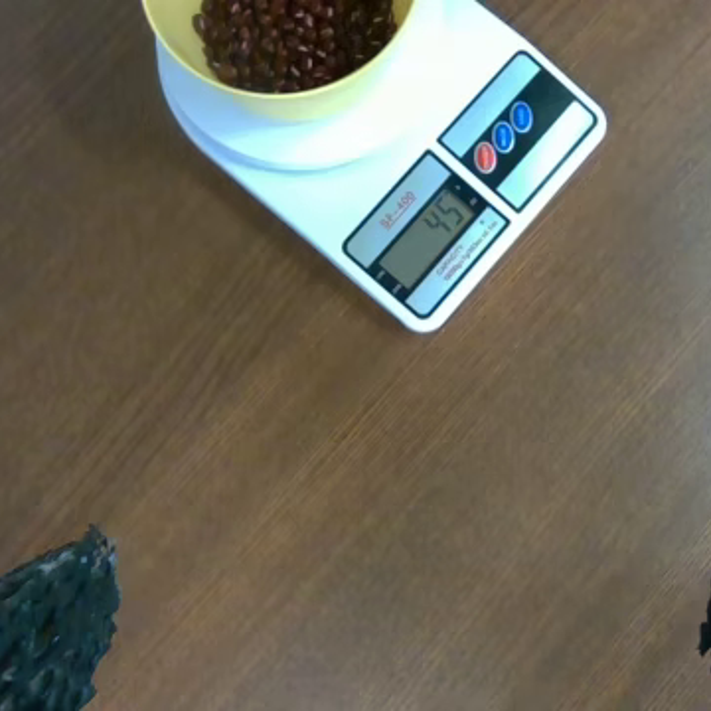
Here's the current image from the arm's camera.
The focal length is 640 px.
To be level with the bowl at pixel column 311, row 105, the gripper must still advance 0.223 m.
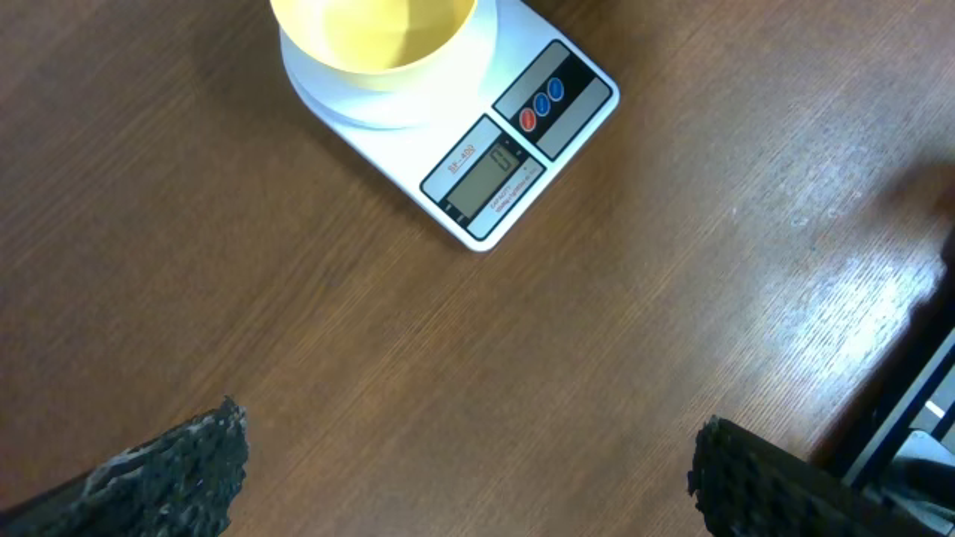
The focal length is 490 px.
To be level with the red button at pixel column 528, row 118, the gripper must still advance 0.264 m.
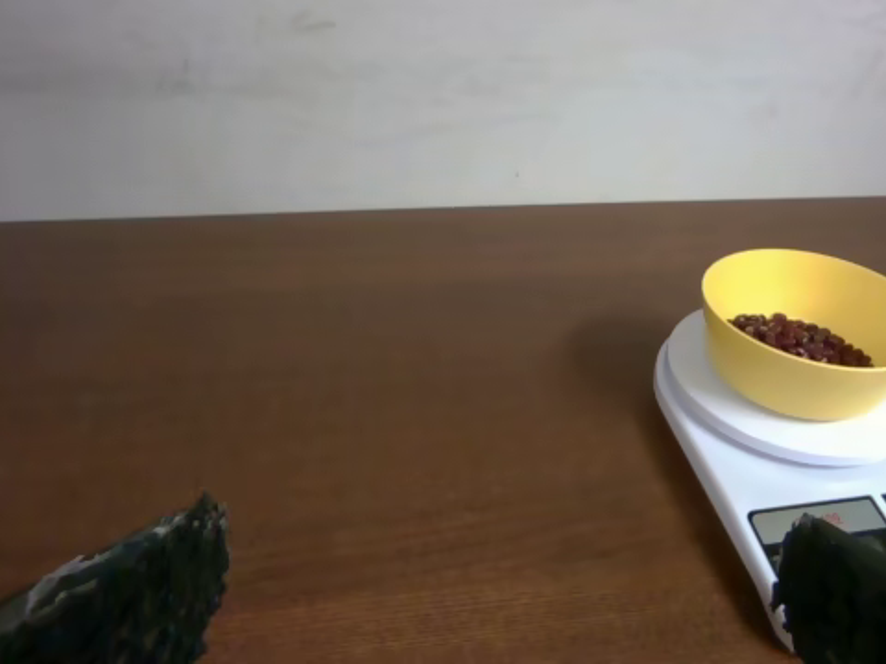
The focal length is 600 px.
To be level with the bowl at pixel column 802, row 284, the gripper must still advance 0.276 m.
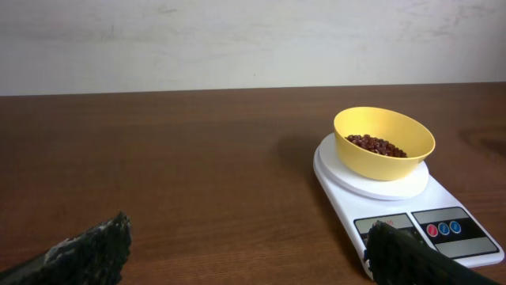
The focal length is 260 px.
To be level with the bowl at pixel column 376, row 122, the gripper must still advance 0.276 m.
